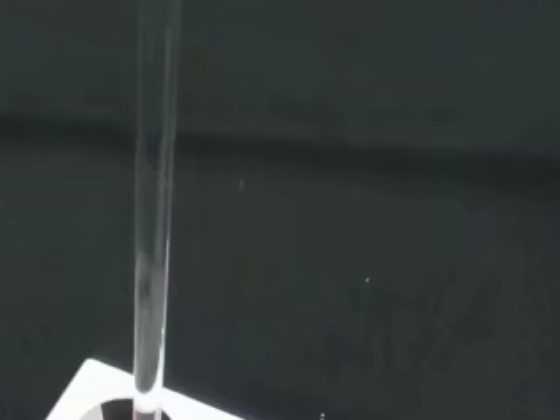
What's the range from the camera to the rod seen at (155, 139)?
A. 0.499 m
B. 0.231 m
B
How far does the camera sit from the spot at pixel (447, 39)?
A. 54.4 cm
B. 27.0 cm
A
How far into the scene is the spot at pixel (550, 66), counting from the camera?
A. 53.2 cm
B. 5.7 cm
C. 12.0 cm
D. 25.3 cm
A
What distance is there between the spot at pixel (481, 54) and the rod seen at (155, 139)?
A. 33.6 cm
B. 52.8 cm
A
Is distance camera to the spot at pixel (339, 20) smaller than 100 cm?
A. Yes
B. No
A
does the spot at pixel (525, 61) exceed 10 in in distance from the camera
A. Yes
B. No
A
